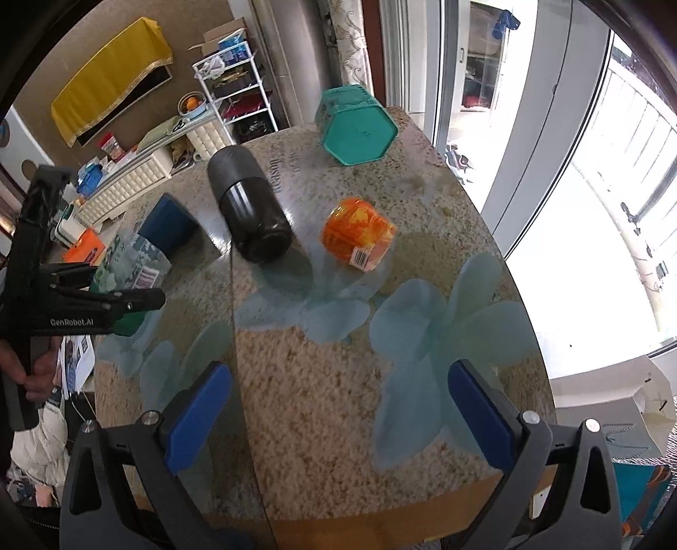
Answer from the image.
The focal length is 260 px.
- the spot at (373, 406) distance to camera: 0.22 m.
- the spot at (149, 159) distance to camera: 1.34 m.
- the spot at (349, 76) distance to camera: 1.06 m.
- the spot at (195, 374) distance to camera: 0.26 m.
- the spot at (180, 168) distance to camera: 1.55 m.
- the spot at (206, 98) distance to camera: 1.24 m.
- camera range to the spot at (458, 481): 0.18 m.
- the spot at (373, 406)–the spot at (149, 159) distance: 2.09 m.
